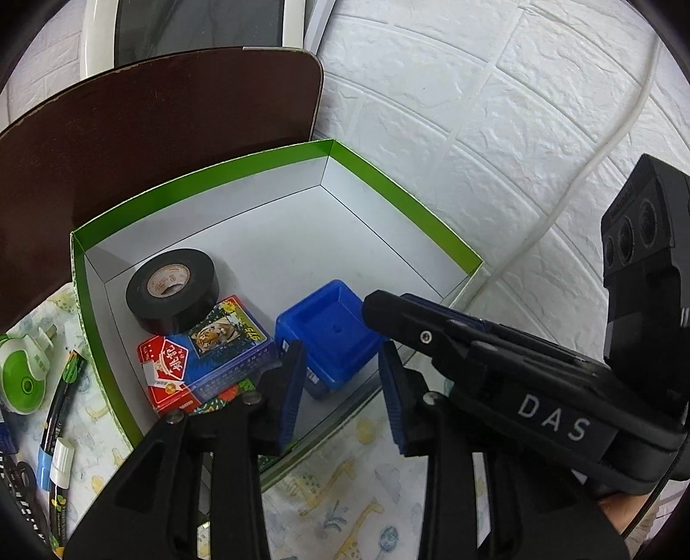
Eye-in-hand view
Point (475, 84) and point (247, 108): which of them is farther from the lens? point (247, 108)
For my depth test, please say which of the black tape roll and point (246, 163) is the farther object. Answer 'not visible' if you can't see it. point (246, 163)
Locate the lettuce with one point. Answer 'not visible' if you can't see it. not visible
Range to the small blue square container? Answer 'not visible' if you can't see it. 14.7 cm
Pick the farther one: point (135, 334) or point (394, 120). point (394, 120)
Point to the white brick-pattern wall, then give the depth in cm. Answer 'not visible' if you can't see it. (475, 107), 15.2 cm
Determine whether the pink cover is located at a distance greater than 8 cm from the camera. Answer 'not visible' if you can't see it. not visible
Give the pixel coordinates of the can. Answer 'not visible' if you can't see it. not visible
